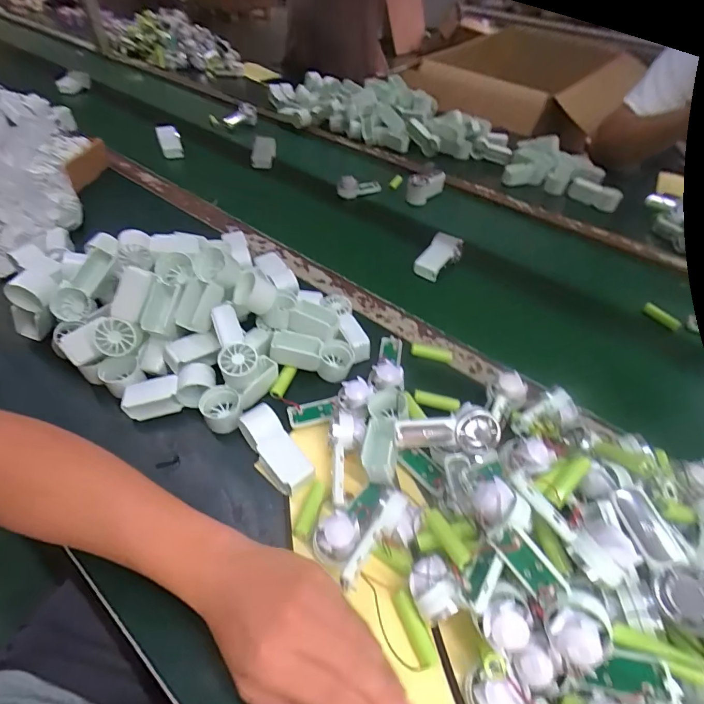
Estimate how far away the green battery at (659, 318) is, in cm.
59.0
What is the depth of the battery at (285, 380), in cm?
46.4
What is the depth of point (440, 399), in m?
0.448
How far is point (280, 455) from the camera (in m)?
0.379
